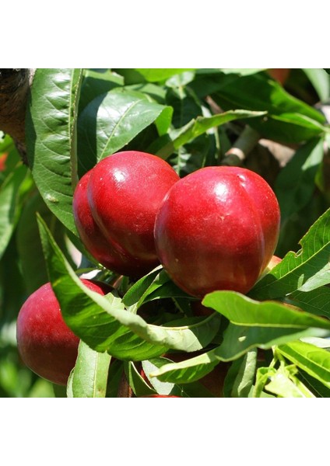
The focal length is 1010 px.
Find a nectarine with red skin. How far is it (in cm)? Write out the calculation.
Location: (218, 230)
Opposite edges: (180, 287), (254, 172)
Apparent size = √((254 - 180)² + (287 - 172)²) = 137 px
Physical size ≈ 7.0 cm
Distance = focal length × physical size / apparent size = 1010 × 7.0 / 137 = 51.6 cm
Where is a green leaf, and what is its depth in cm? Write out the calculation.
Location: (114, 316)
Opposite edges: (49, 276), (200, 349)
Apparent size = √((200 - 49)² + (349 - 276)²) = 168 px
Physical size ≈ 8.2 cm
Distance = focal length × physical size / apparent size = 1010 × 8.2 / 168 = 49.3 cm
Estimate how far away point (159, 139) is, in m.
0.72
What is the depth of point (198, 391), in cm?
55.5
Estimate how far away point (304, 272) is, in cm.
54.9
